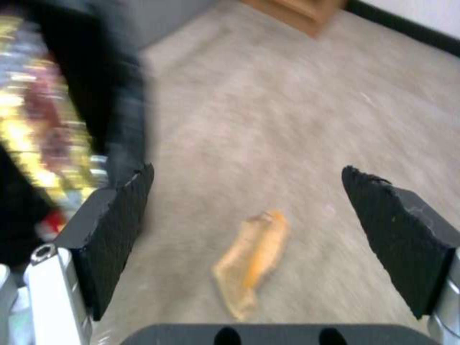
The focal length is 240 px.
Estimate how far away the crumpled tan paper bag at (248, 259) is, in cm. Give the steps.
Real size ≈ 8.6 cm
Opposite edges: (229, 249), (269, 271)
Size in the image = √((269 − 229)² + (271 − 249)²) = 46 px
Distance from the camera = focal length × real size ÷ size in the image = 240 × 8.6 ÷ 46 = 44.9 cm
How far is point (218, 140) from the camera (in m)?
0.63
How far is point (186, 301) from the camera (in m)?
0.42
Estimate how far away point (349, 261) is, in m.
0.48
